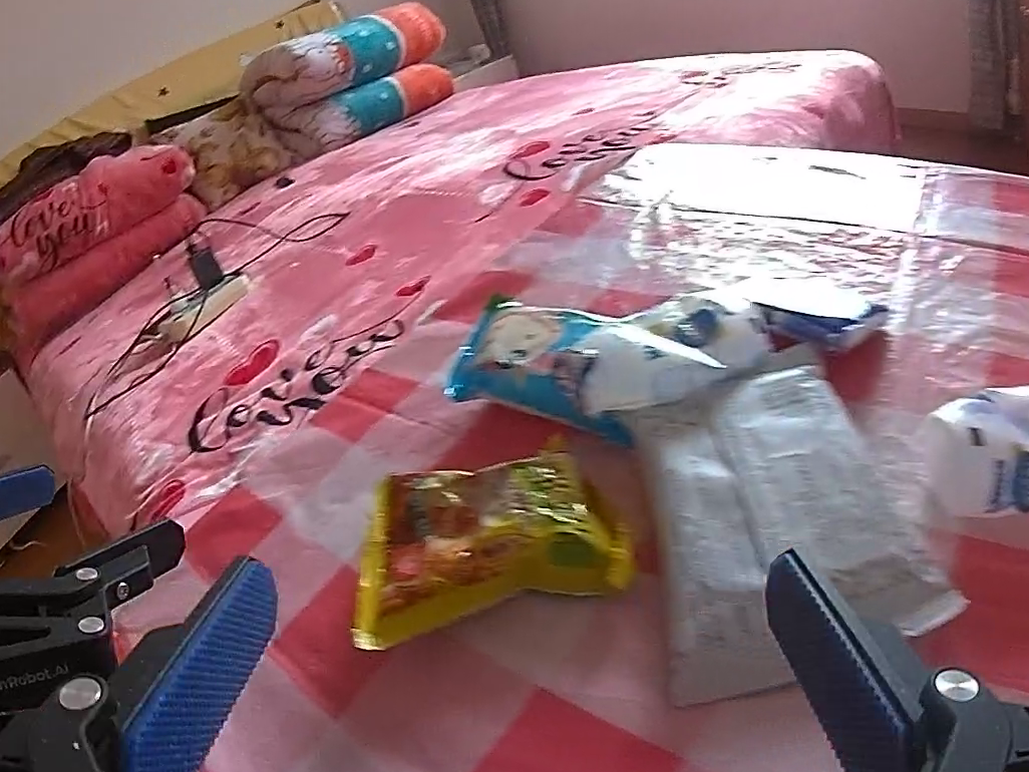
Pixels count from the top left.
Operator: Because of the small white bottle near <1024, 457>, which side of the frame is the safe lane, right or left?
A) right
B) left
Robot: B) left
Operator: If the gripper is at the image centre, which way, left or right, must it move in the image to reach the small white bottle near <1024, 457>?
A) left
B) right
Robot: B) right
